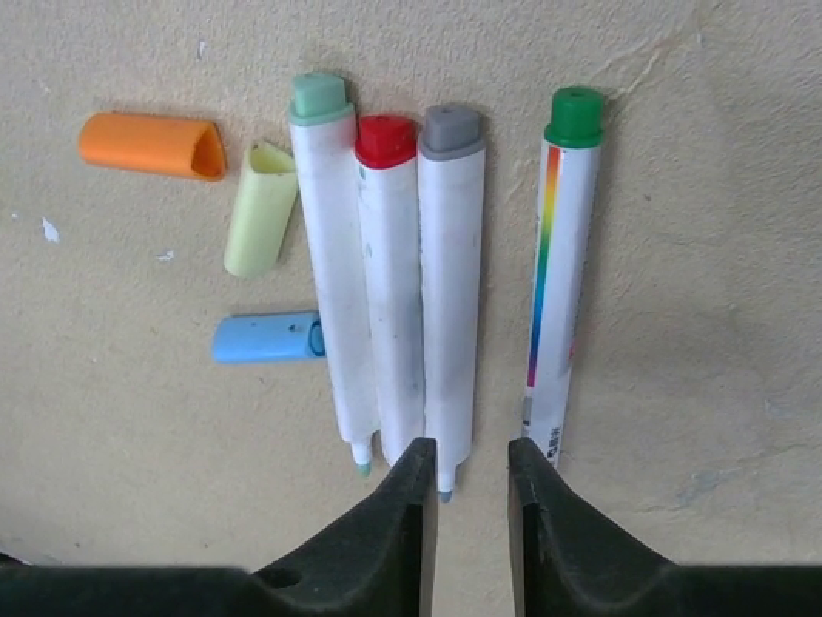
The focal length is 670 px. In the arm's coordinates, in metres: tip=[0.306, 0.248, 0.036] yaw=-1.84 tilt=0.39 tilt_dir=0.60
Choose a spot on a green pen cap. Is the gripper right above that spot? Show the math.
Green pen cap: at (574, 130)
Spot straight below the gripper: (501, 387)
Offset right in the image ≈ 0.015 m
Offset up in the image ≈ 0.067 m
Image right, in the arm's axes = (cos(yaw), sin(yaw)) = (cos(-1.84), sin(-1.84)) = (-0.266, -0.964)
Image up, in the arm's axes = (-sin(yaw), cos(yaw)) = (0.964, -0.266)
Move = offset right × image right + offset up × image up = 0.015 × (-0.266, -0.964) + 0.067 × (0.964, -0.266) = (0.061, -0.032) m
Goal = tip + move = (0.306, 0.248) + (0.061, -0.032) = (0.367, 0.216) m
Distance to move = √(0.061² + (-0.032)²) = 0.069 m
Lined up (within 0.02 m)? 0.069 ≥ 0.02, so no
